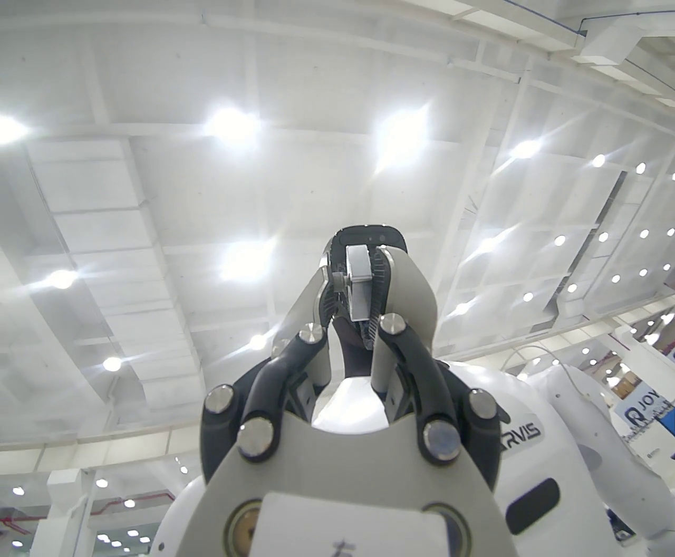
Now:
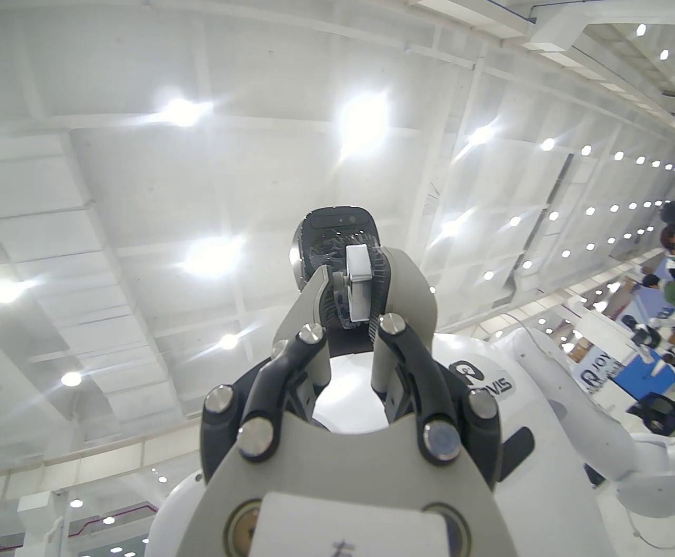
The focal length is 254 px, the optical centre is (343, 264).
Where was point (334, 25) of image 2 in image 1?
[377, 40]
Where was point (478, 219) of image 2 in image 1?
[519, 236]
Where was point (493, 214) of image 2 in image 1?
[536, 232]
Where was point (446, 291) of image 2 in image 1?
[480, 310]
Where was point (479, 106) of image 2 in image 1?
[524, 119]
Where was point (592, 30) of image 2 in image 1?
[647, 43]
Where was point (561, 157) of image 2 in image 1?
[613, 175]
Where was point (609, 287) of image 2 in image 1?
[663, 318]
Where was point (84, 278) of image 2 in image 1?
[131, 272]
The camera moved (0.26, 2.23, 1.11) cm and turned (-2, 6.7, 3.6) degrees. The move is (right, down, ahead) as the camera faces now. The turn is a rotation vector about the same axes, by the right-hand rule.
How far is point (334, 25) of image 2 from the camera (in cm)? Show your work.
Match in image 1: (377, 40)
Lens distortion: too large to triangulate
Estimated depth ~ 294.7 cm
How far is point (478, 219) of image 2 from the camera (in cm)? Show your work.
Match in image 1: (519, 236)
Lens distortion: small
With the camera's turn undone = (519, 236) rotated by (2, -6.7, -3.6) degrees = (477, 220)
Shift in x = 477 - 478 = -1 px, too small to triangulate
Estimated depth ~ 472.5 cm
